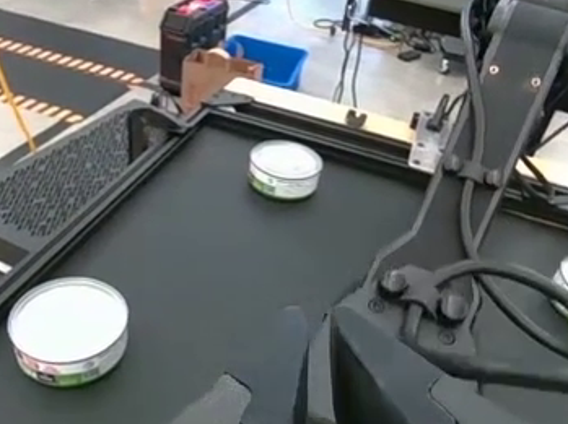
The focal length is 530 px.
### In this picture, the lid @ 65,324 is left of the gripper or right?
Left.

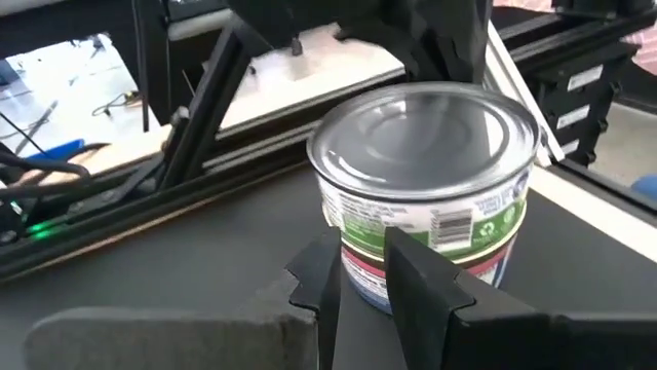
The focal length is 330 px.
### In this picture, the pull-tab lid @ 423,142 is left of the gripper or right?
Right.

